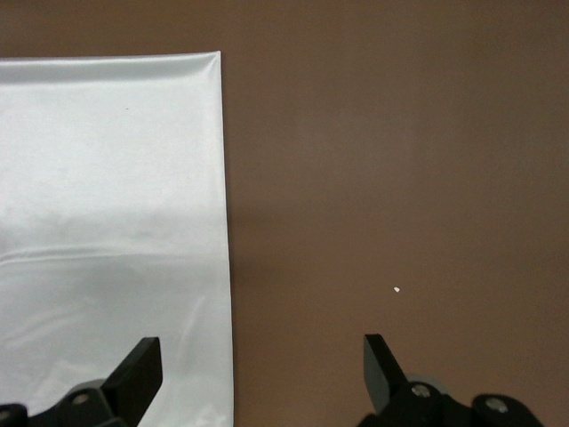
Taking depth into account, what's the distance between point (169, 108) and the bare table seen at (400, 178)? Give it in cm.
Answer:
about 40.5cm
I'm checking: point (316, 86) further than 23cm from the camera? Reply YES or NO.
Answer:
YES
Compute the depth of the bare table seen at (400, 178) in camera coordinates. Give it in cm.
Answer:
about 58.3cm
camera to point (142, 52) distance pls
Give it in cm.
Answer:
about 55.9cm
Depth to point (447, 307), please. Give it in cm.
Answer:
about 60.7cm
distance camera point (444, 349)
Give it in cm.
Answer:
about 61.5cm
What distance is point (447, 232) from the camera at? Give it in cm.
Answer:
about 59.3cm
